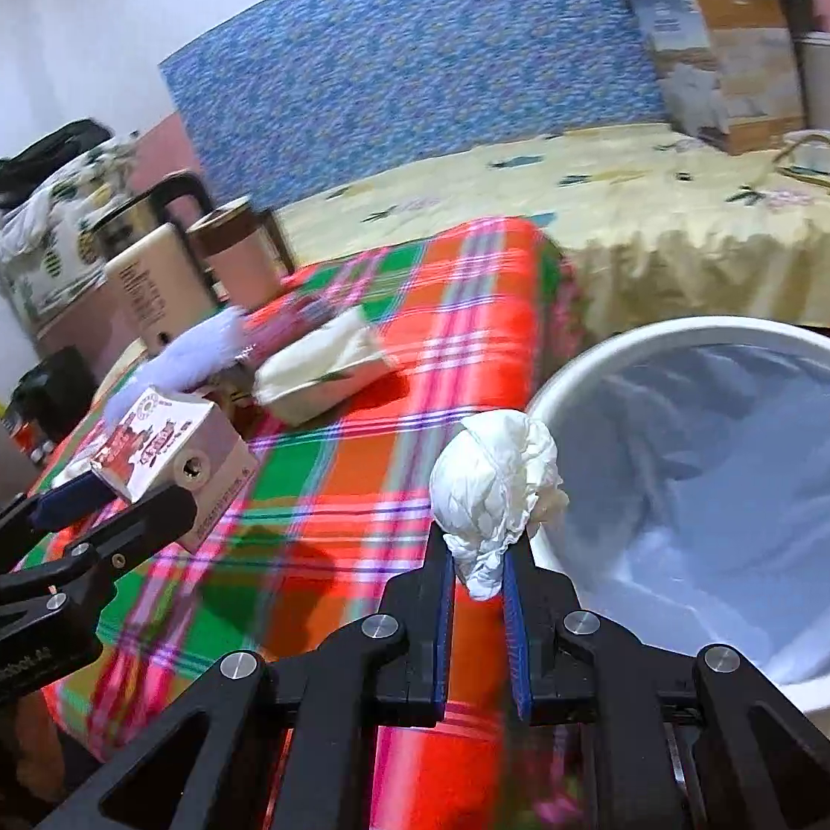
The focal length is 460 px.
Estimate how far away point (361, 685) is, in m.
0.06
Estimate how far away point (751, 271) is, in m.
0.55
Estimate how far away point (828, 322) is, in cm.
56.0
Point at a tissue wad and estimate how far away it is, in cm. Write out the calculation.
Position in the image: (498, 479)
Opposite edges: (438, 457), (536, 532)
Apparent size = sqrt((536 - 438)^2 + (532 - 457)^2) = 123 px
Physical size: about 3.4 cm
Distance = focal length * physical size / apparent size = 460 * 3.4 / 123 = 12.7 cm
